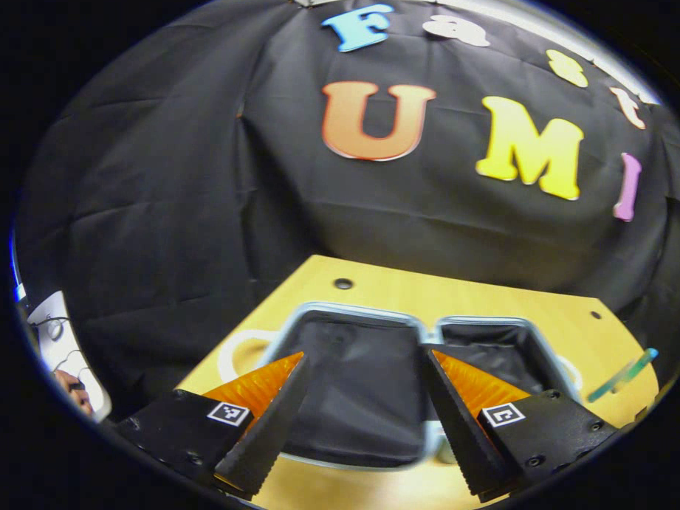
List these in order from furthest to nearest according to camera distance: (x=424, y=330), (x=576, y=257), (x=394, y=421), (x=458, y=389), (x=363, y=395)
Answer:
(x=576, y=257)
(x=424, y=330)
(x=363, y=395)
(x=394, y=421)
(x=458, y=389)

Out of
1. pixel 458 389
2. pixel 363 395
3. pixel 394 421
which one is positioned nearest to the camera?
pixel 458 389

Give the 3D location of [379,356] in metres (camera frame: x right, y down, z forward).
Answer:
(0.052, 0.164, 0.302)

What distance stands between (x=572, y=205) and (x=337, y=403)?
0.808 metres

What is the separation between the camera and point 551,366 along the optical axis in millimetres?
218

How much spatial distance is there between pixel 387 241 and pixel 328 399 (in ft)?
1.576

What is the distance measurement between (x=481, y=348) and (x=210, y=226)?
30.51 inches

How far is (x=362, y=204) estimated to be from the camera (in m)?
0.604

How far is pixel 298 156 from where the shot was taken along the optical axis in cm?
59.4

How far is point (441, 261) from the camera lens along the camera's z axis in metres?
0.611

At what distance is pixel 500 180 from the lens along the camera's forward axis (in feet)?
1.584

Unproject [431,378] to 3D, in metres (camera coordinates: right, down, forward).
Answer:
(0.051, 0.082, 0.112)

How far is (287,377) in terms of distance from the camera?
4.32 inches

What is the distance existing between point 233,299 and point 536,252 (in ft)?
3.203

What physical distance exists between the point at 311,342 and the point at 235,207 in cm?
54.4

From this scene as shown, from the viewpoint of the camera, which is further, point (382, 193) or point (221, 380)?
point (382, 193)

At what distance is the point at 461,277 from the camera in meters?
0.616

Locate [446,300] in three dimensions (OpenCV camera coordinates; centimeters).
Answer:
(25.5, 12.4, 51.9)

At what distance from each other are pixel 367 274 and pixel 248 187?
0.457m

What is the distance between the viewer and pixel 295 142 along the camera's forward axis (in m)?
0.581

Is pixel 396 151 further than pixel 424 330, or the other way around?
pixel 396 151

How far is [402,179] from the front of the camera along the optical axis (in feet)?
1.826

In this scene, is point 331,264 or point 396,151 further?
point 331,264
